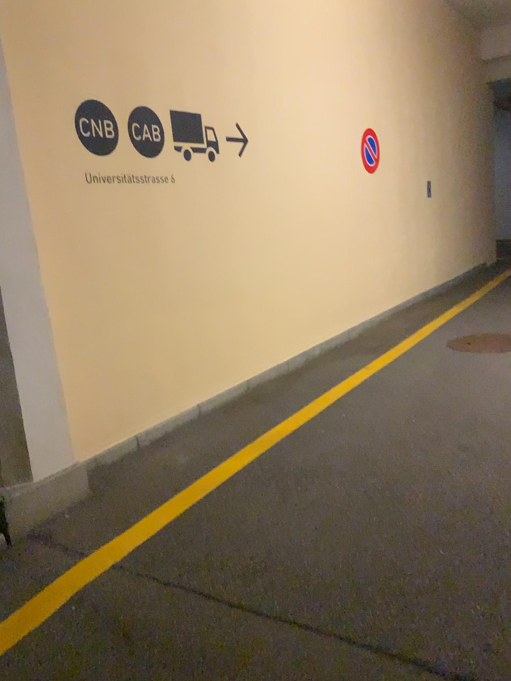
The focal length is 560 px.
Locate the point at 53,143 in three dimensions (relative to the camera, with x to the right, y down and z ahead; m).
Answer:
(-1.14, -1.08, 3.21)

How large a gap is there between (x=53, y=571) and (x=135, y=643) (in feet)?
2.16

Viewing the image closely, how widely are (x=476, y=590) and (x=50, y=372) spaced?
7.22 ft

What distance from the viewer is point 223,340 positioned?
14.9 ft

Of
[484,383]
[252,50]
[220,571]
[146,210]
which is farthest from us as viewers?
[252,50]

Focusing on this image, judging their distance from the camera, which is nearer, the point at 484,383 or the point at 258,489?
the point at 258,489

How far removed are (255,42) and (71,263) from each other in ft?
8.91

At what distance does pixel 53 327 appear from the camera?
129 inches

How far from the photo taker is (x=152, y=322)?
3.92 m

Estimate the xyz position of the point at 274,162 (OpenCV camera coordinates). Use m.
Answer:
(0.17, -1.51, 4.98)

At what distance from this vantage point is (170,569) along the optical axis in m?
2.42

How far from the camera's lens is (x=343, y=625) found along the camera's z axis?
198 cm

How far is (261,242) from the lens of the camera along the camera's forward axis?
489cm

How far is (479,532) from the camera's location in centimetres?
243

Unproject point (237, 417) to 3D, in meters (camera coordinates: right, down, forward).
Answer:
(-0.13, 0.62, 4.13)

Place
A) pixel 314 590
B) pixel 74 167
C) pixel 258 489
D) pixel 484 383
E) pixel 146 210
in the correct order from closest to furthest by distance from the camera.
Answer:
pixel 314 590
pixel 258 489
pixel 74 167
pixel 146 210
pixel 484 383

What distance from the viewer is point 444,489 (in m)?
2.81

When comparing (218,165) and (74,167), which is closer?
(74,167)

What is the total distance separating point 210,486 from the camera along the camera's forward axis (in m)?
3.09

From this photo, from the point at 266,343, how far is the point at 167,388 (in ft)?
4.00

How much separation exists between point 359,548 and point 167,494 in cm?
114

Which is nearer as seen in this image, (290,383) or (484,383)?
(484,383)

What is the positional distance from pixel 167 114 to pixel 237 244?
116 centimetres
